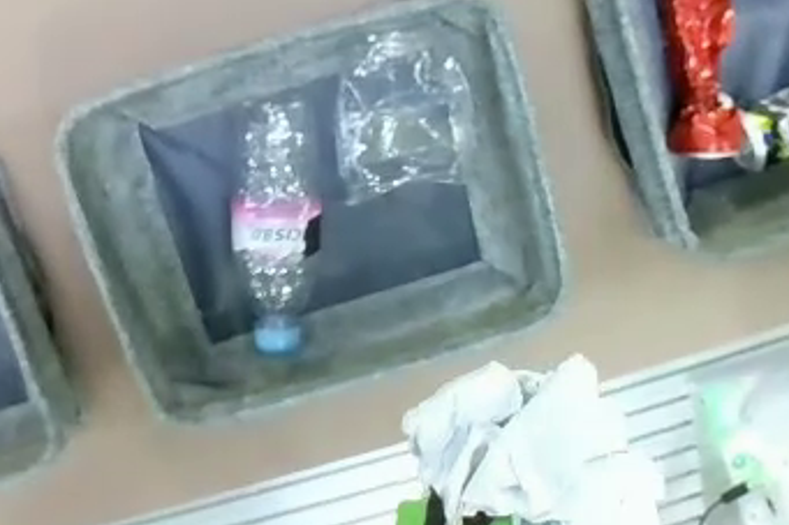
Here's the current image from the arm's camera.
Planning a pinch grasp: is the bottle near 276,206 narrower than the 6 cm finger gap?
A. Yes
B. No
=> A.
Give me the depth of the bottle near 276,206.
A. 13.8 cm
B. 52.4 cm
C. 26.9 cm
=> B.
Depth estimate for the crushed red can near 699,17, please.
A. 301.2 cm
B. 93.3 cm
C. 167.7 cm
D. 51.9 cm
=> D.
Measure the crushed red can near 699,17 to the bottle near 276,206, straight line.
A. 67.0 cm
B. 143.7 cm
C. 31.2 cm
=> C.
